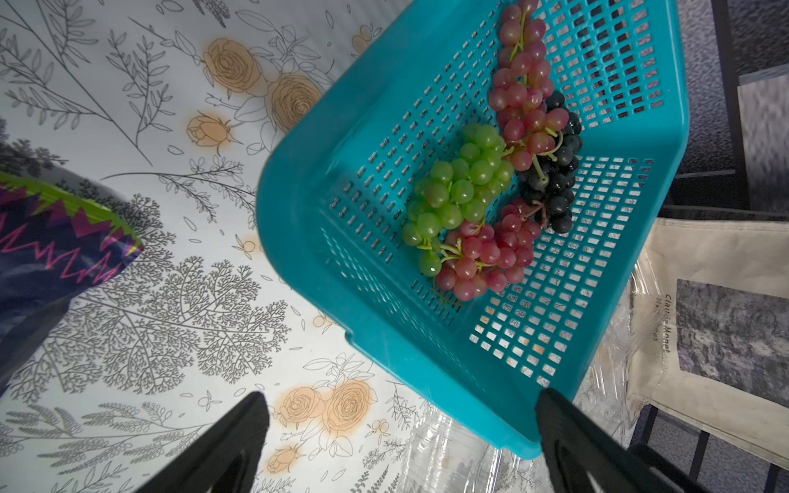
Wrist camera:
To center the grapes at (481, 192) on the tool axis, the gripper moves seven centimetres to the right and two centimetres up.
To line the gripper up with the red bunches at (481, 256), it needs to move seven centimetres to the right.
